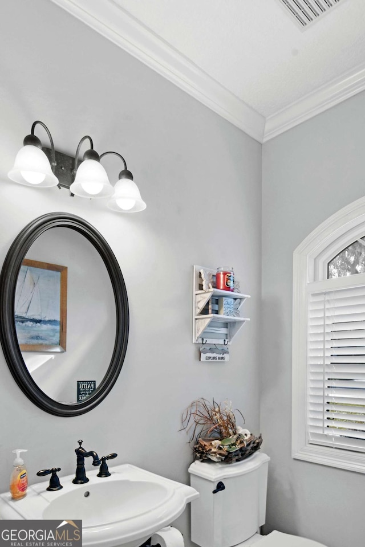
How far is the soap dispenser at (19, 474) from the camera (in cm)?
134.7
